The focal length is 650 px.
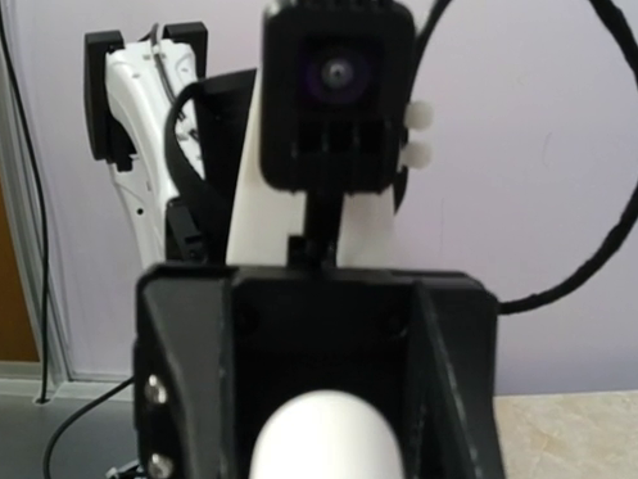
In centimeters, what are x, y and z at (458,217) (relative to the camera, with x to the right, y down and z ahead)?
(15.9, -2.5, 73.7)

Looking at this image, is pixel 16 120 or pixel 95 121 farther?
pixel 16 120

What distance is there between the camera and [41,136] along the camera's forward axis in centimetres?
73.3

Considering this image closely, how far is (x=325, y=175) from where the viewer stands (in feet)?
0.535

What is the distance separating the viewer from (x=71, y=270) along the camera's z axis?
0.793m

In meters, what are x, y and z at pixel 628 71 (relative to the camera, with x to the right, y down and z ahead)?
(0.338, -0.183, 0.664)

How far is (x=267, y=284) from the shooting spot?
16.5 cm

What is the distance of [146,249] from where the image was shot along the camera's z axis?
513mm

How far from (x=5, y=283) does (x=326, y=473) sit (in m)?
1.589

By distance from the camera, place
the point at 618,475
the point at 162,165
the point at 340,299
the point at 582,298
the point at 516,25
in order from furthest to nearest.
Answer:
the point at 582,298
the point at 516,25
the point at 618,475
the point at 162,165
the point at 340,299

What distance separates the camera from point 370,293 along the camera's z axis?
16.8 centimetres

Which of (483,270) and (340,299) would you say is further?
(483,270)

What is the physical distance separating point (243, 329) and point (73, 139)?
641 mm

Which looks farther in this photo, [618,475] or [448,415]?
[618,475]

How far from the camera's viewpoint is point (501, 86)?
68.2cm

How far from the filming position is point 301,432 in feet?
0.347

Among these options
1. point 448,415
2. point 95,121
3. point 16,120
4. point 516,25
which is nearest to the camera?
point 448,415

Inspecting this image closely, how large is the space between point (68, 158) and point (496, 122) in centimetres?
49.1

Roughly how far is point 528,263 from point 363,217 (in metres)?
0.593

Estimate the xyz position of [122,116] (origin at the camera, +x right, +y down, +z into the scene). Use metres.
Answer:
(-0.136, -0.085, 0.439)

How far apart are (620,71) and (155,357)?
67.0 centimetres

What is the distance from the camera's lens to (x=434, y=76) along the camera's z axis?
2.245 ft

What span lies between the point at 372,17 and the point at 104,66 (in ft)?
1.167
